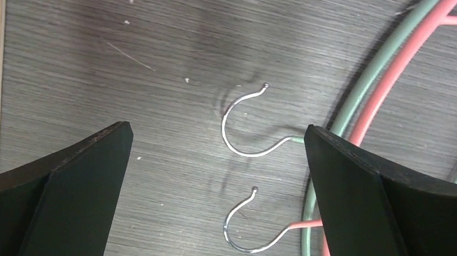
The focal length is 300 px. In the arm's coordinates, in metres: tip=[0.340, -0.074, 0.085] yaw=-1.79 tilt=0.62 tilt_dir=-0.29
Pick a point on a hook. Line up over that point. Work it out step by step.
Hook: at (292, 138)
Spot straight below the gripper: (212, 95)
Gap right in the picture ≈ 0.060 m
Gap up in the picture ≈ -0.034 m
Picture right, in the arm's axes = (cos(yaw), sin(yaw)) = (cos(-1.79), sin(-1.79)) = (-0.217, -0.976)
Picture up, in the arm's axes = (-sin(yaw), cos(yaw)) = (0.976, -0.217)
Move = gap right × picture right + gap up × picture up = 0.060 × (-0.217, -0.976) + (-0.034) × (0.976, -0.217) = (-0.046, -0.051) m
Goal = tip + move = (0.340, -0.074) + (-0.046, -0.051) = (0.294, -0.125) m
Distance to move = √((-0.046)² + (-0.051)²) = 0.069 m
Lined up to begin with (within 0.02 m)? 0.069 ≥ 0.02, so no
